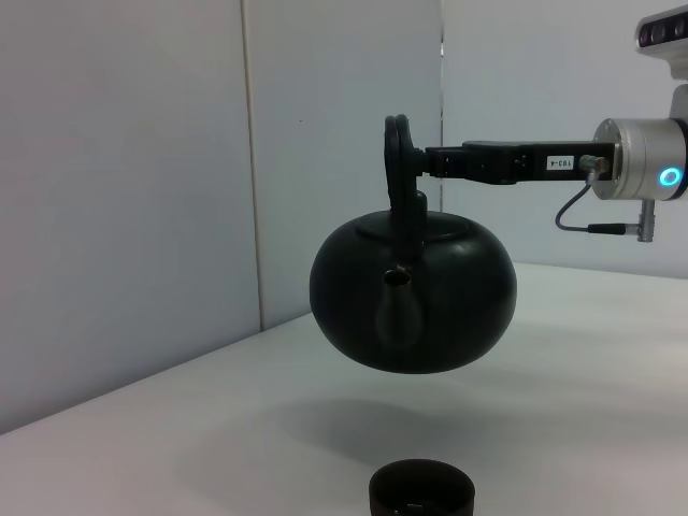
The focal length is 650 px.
> What's the camera depth reading for the teapot near (414, 296)? A rough figure will do.
343 mm
> What's the camera depth reading for the surface at (526, 474)? A rough figure will do.
377 mm
> What's the camera depth reading for the teacup near (421, 493)? A rough figure will do.
341 mm
> What's the camera depth reading for the surface at (363, 368)? A rough figure will do.
548 mm
